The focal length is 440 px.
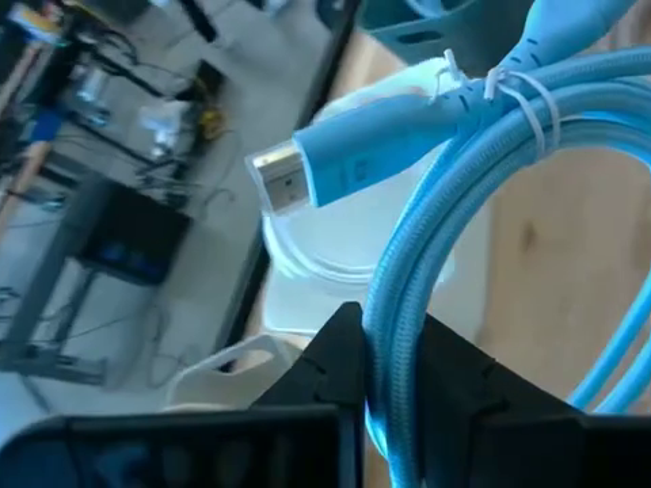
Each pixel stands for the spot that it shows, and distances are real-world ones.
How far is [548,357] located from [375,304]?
0.696 feet

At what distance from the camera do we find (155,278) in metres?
2.671

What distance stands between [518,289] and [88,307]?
3.562 m

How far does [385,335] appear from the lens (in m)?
0.085

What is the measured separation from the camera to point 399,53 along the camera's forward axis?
39.3cm

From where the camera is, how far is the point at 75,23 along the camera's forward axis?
280.8cm

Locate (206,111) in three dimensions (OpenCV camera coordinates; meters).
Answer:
(-0.860, -0.966, 3.261)

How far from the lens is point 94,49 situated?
297.6 cm

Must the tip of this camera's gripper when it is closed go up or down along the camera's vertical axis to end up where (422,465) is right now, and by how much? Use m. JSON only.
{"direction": "down", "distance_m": 0.023}

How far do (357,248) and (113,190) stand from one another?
2473 mm

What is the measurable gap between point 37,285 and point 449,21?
285.1 centimetres

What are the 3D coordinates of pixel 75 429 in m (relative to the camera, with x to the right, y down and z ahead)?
(-0.020, 0.015, 0.036)

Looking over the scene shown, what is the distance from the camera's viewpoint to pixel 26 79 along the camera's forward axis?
2908mm

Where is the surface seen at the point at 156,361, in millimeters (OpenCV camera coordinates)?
(-896, 626, 2383)

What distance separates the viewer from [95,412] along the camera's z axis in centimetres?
262.2

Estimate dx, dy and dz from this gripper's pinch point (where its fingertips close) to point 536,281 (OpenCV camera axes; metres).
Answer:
(0.119, 0.004, 0.165)

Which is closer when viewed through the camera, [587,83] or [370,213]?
[587,83]

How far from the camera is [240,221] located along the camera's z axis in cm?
239.4

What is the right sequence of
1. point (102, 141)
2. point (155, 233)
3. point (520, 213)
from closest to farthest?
point (520, 213)
point (155, 233)
point (102, 141)

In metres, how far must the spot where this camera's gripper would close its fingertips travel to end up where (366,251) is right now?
0.275

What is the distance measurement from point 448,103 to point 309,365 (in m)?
0.058

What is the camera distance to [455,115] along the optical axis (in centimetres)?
8.8

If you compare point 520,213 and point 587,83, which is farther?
point 520,213

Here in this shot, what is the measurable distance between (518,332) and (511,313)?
0.044ft

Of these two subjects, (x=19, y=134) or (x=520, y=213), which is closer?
(x=520, y=213)

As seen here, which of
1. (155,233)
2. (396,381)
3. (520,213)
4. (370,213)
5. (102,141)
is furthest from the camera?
(102,141)

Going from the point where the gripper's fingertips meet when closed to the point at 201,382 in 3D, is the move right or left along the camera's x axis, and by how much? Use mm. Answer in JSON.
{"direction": "left", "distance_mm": 115}
